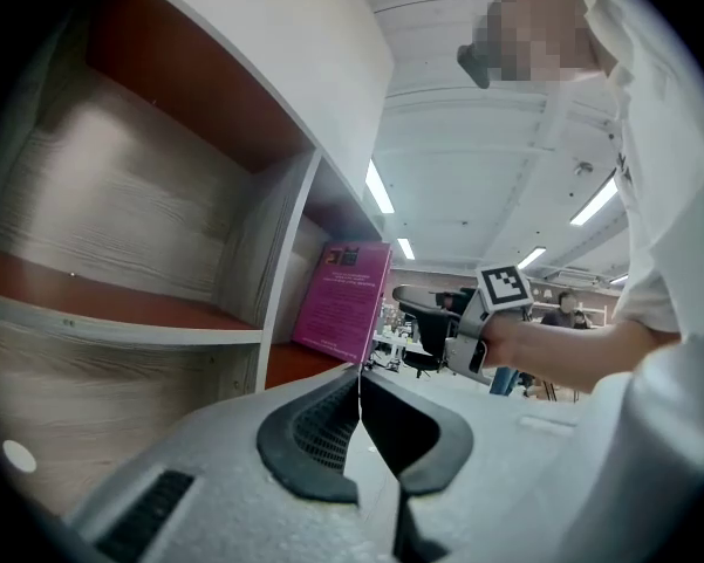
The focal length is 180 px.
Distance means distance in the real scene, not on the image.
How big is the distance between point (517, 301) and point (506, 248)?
14.450 ft

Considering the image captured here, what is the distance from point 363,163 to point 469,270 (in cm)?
494.0

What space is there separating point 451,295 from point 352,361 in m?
0.20

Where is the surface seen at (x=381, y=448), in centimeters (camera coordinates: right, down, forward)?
(1.5, 9.4, 7.5)

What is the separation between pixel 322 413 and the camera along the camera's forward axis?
71 mm

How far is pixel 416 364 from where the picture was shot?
2270mm

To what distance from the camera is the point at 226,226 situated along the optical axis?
219 mm

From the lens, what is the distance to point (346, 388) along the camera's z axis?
89 millimetres

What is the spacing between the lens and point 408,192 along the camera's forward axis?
2.46 m

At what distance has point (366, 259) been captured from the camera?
363mm

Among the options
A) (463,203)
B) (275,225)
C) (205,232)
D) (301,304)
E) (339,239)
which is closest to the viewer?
(275,225)

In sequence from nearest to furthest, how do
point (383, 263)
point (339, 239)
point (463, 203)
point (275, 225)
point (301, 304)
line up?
point (275, 225), point (383, 263), point (301, 304), point (339, 239), point (463, 203)

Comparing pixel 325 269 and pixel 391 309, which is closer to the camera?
pixel 325 269

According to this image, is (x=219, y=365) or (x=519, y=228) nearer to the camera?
(x=219, y=365)

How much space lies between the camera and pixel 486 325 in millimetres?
178

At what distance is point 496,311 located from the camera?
175 mm

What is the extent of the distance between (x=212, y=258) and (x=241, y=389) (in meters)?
0.17

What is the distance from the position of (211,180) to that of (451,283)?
17.279 feet

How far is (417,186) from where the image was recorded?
7.515 ft

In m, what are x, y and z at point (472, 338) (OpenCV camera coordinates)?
(0.152, 0.072, 0.190)

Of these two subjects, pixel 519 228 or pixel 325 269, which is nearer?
pixel 325 269

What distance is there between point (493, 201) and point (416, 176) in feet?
4.15

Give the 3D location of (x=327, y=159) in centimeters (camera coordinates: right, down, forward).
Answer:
(-3.2, -15.2, 19.6)
